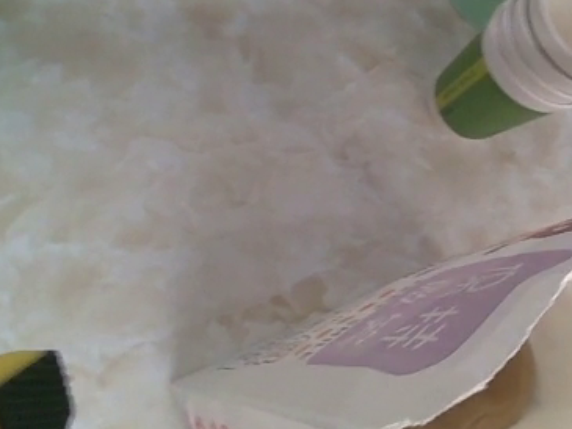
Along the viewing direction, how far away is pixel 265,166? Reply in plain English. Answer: Close to 431 mm.
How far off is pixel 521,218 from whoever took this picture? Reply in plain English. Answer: Maybe 486 mm.
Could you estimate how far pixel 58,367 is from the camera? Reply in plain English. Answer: I'd estimate 102 mm.
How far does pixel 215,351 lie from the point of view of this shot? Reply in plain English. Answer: 393 mm or so.
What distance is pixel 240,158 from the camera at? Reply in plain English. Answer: Its depth is about 427 mm.
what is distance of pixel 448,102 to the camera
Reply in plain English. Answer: Somewhere near 451 mm.
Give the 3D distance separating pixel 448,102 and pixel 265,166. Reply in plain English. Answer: Approximately 147 mm.
